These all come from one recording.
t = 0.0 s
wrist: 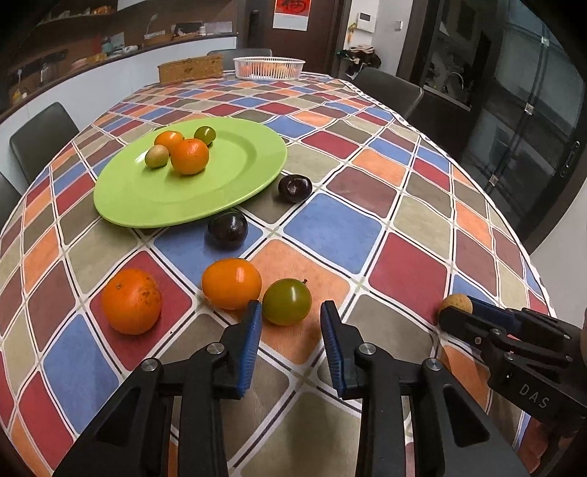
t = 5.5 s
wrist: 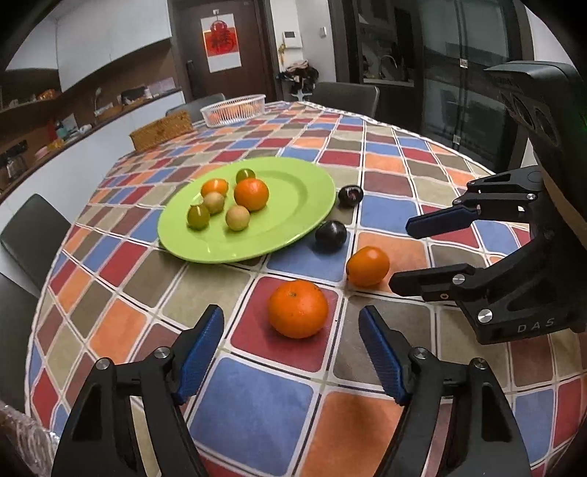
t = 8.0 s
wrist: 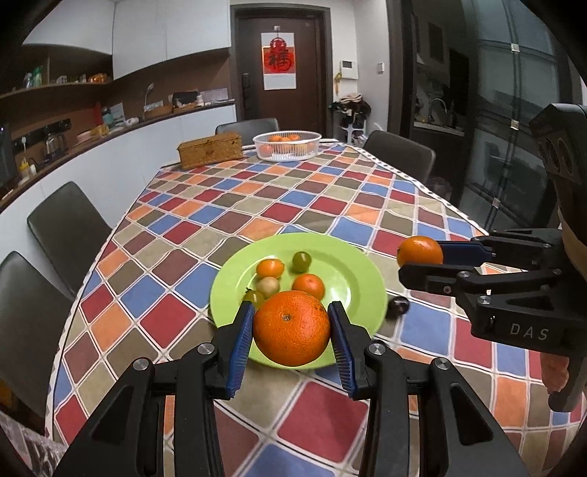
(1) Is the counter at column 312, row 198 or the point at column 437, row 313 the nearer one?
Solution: The point at column 437, row 313.
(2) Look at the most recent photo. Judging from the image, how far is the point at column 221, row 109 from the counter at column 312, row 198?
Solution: ~60 inches.
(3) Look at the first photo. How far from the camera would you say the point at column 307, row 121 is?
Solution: ~13 inches.
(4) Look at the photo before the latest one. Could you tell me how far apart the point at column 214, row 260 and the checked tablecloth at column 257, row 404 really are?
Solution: ~5 inches.
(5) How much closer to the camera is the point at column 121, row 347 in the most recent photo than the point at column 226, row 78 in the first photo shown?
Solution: 15 inches.
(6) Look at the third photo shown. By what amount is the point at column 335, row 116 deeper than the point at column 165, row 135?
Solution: ~20 inches.
